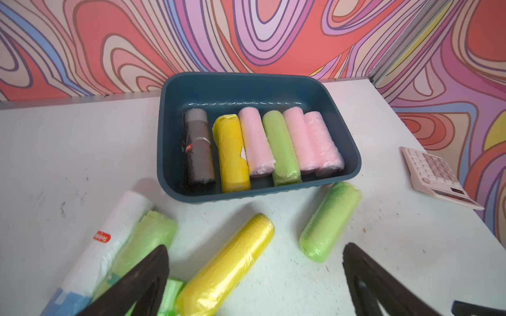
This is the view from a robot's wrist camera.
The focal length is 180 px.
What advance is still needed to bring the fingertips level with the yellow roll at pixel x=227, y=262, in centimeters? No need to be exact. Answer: 9 cm
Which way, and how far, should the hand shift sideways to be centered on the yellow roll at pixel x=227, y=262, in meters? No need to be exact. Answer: 0.04 m to the left
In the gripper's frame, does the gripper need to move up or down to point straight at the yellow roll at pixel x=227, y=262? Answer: down
